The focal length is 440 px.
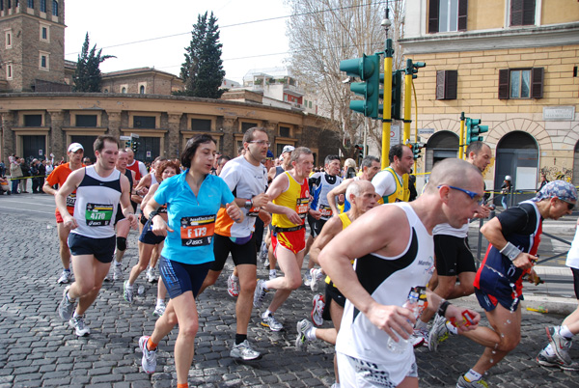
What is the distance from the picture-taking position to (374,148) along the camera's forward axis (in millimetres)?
36688

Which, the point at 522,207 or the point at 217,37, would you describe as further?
the point at 217,37

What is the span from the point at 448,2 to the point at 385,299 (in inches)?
1000

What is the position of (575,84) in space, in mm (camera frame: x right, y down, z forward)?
(14549, -5570, 22219)

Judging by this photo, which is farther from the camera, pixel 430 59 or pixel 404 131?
pixel 430 59

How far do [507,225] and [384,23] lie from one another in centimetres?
1462

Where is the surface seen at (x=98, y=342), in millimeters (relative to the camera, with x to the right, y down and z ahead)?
(-1927, 1498, 4418)

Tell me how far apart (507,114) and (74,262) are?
24.0m

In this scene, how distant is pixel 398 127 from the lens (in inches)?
789

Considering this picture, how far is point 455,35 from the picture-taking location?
23391mm

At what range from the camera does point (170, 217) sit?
362 cm

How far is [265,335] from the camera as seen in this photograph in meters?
4.73

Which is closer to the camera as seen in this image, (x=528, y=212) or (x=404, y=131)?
(x=528, y=212)

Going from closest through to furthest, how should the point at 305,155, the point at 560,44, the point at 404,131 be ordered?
the point at 305,155 → the point at 404,131 → the point at 560,44

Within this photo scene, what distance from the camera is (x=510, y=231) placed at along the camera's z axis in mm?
3514

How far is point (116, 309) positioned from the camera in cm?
547

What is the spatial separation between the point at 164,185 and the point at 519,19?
80.7ft

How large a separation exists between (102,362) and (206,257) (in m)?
1.45

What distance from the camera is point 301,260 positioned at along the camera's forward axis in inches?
224

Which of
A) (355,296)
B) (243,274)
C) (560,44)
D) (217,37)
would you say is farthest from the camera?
(217,37)

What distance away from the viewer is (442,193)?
6.82 ft

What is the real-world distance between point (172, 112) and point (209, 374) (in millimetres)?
37897

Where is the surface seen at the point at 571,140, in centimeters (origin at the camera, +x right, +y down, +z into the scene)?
(1453, -276, 2250)
